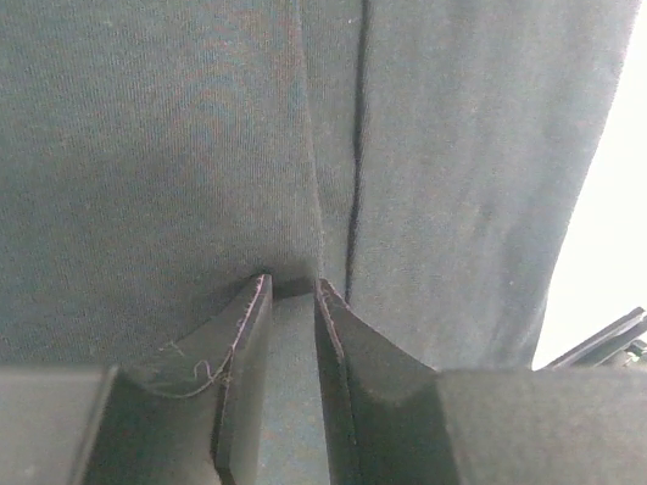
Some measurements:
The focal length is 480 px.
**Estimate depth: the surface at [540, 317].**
26.8 centimetres or so.

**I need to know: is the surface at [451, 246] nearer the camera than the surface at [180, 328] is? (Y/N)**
N

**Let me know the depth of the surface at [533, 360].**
About 29.5 centimetres from the camera.

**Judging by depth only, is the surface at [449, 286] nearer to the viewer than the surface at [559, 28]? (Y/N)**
N

